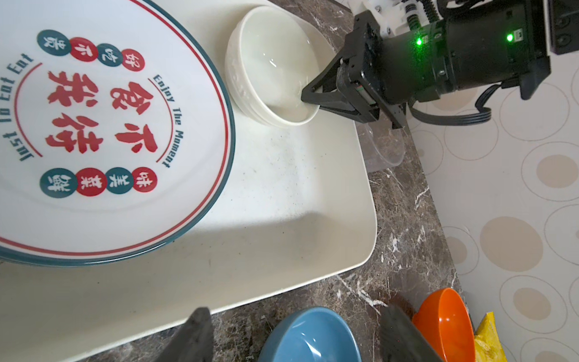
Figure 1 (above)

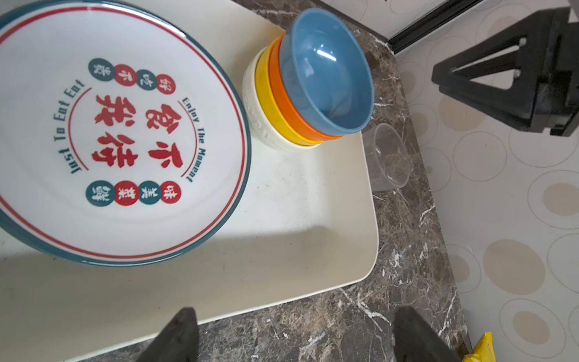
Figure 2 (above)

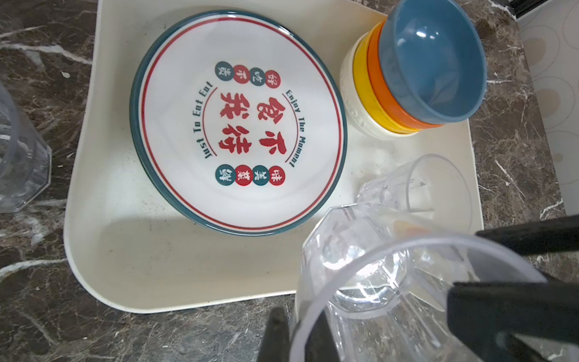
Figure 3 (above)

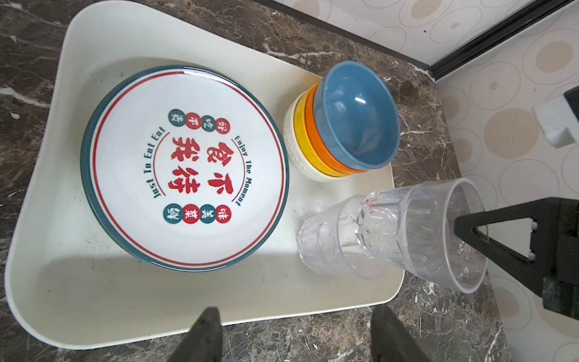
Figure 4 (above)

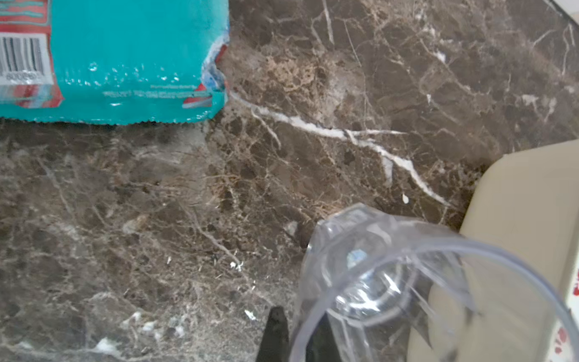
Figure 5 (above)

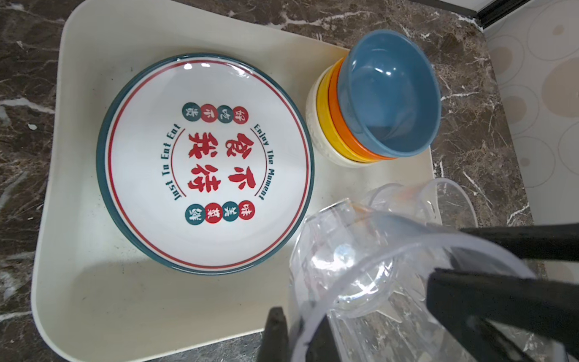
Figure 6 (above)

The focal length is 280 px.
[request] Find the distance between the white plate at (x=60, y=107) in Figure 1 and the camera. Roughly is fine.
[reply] ~193 mm
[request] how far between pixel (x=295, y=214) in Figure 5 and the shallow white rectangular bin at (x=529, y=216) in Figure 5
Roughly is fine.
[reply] ~129 mm
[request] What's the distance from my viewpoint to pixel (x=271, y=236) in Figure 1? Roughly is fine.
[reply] ~304 mm
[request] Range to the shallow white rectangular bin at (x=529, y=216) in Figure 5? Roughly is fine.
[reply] ~153 mm
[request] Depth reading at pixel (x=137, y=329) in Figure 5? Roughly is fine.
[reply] ~148 mm
